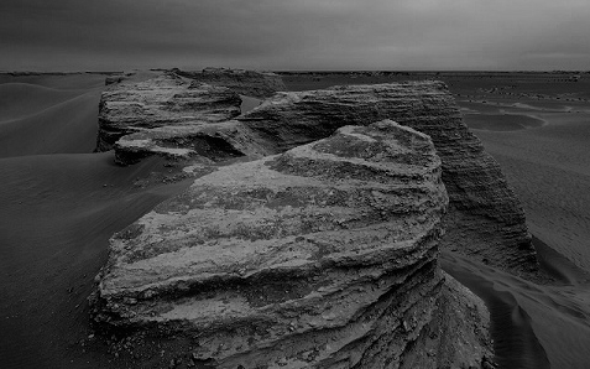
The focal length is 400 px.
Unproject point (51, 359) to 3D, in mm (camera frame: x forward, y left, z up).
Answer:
(4235, 2505, -1808)

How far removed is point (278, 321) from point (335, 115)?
6.55 meters

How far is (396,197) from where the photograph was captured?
209 inches

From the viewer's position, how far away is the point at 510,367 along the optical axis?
5.40 m

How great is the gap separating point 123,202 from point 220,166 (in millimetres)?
1875

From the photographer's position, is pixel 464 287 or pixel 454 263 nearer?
pixel 464 287

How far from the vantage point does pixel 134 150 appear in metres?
9.13

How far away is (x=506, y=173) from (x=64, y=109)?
72.6 feet

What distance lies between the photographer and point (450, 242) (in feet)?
30.9

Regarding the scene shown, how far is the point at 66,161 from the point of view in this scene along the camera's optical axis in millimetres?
10263

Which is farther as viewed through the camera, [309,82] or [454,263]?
[309,82]

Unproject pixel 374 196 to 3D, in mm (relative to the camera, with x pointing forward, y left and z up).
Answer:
(5290, -1072, -159)

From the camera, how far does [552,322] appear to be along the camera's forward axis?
21.2 ft

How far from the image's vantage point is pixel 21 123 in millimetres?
20197

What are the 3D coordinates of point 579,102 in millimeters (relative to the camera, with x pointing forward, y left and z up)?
(49232, -36779, 10634)

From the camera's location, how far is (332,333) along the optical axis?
4.19 metres

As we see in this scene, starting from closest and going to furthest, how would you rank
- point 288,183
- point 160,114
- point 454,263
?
1. point 288,183
2. point 454,263
3. point 160,114

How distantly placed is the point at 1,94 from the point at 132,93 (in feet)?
75.5

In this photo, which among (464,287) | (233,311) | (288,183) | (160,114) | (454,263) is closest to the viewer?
(233,311)

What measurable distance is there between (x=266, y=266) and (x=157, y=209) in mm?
1875

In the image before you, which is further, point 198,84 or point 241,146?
point 198,84

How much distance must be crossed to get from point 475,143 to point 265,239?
7.54 meters

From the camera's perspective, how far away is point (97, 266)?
5340 mm
